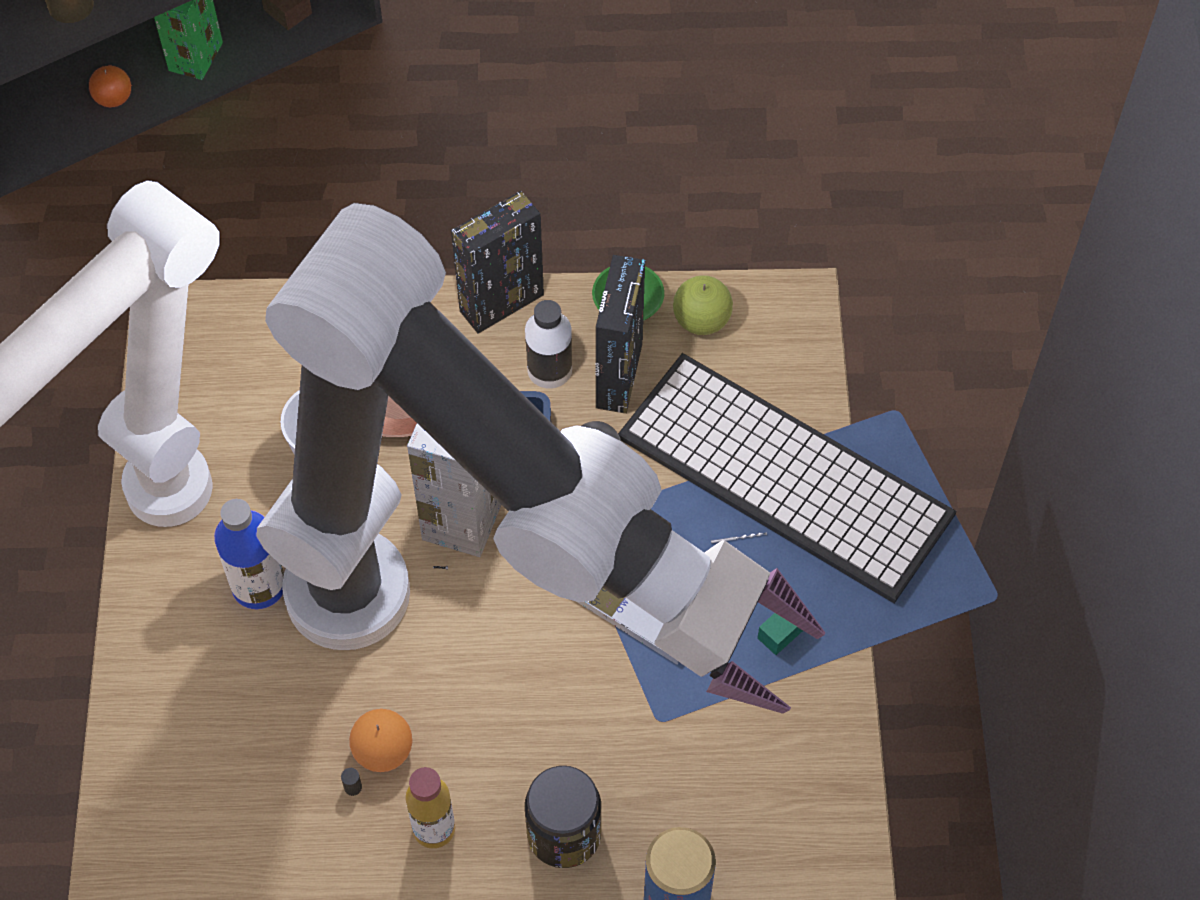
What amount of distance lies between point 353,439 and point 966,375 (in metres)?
1.750

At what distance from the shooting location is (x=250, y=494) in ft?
7.620

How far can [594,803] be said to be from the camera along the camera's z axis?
2.039 m

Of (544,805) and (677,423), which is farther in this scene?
(677,423)

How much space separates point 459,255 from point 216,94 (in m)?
1.496

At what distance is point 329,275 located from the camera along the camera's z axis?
1.640m

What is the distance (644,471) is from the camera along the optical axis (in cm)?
176.5

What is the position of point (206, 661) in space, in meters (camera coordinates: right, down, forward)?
(-0.414, 0.222, 2.224)

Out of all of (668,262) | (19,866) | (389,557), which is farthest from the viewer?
(668,262)

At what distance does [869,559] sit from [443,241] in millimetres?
1453

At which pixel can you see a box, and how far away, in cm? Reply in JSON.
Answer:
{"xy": [498, 261], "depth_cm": 233.3}

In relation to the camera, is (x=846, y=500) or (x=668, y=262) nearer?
(x=846, y=500)

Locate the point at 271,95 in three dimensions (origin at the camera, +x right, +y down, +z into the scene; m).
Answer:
(-0.572, -0.617, 3.682)

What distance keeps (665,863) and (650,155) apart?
73.12 inches

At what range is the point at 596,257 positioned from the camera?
3.512 m

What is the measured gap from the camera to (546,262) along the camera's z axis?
3.507 m

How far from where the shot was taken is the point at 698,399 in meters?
2.362

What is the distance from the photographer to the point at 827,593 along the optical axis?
226.2cm
